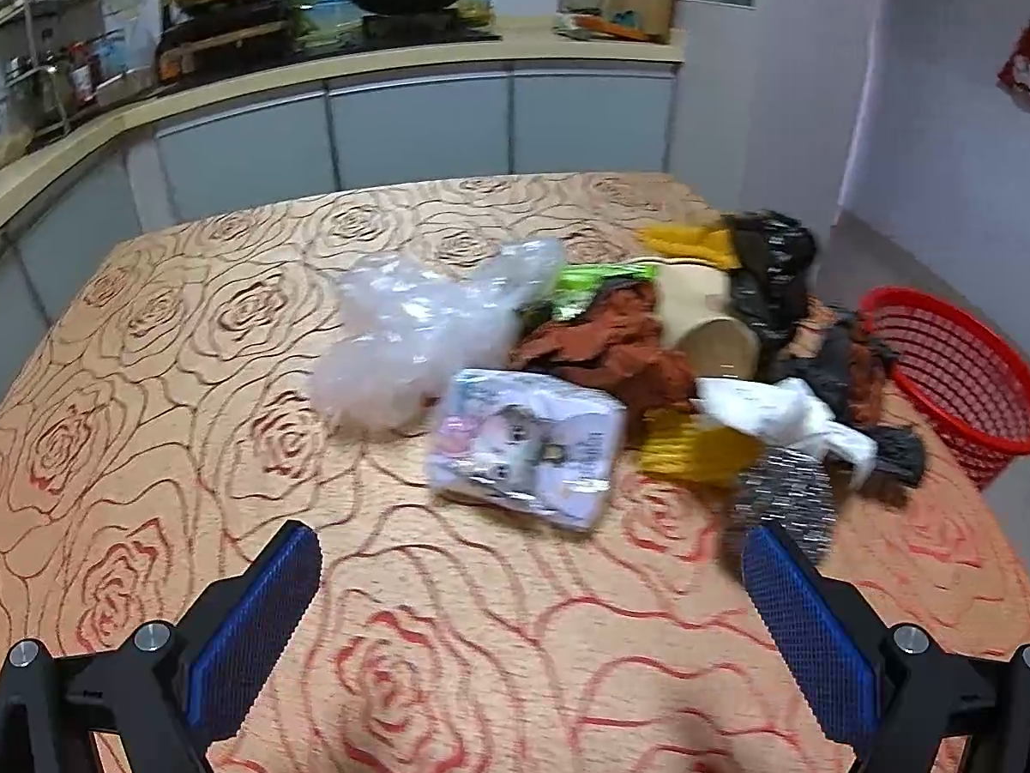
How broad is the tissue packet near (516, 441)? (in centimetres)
7.4
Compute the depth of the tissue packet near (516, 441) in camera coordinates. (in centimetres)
21.4
